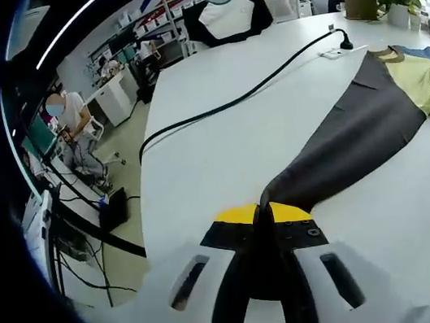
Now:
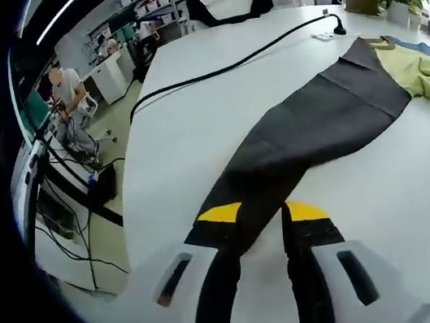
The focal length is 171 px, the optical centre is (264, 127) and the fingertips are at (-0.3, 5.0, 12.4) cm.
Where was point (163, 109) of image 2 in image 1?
[173, 150]
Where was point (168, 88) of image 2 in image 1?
[175, 125]
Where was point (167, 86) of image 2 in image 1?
[174, 123]
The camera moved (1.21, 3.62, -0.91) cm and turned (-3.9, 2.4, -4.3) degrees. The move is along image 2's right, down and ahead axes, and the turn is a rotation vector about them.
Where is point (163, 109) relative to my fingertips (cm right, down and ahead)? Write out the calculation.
Match in image 1: (173, 150)
Lens distortion: too large to triangulate
Depth by eye ≈ 24.7 cm
Right of the camera ≈ -16.7 cm
Down from the camera ≈ -3.0 cm
Offset = (right, down, depth) - fingertips = (-16.7, -3.0, 24.7) - (-0.3, 5.0, 12.4) = (-16.4, -8.0, 12.3) cm
Between the fingers? no
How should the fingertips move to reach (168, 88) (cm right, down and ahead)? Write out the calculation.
Match in image 1: (175, 125)
Lens distortion: too large to triangulate
Depth by eye ≈ 27.9 cm
Right of the camera ≈ -18.0 cm
Down from the camera ≈ -7.4 cm
Offset = (right, down, depth) - fingertips = (-18.0, -7.4, 27.9) - (-0.3, 5.0, 12.4) = (-17.7, -12.4, 15.5) cm
Between the fingers? no
